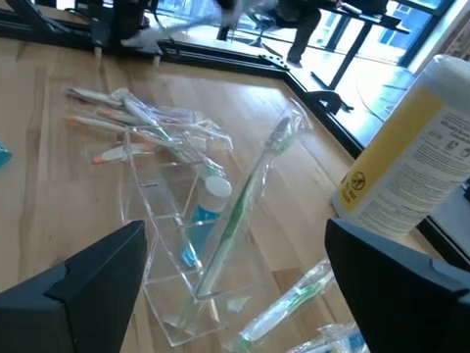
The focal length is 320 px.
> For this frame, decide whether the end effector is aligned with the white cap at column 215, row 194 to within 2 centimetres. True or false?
false
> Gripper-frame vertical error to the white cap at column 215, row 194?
4.4 centimetres down
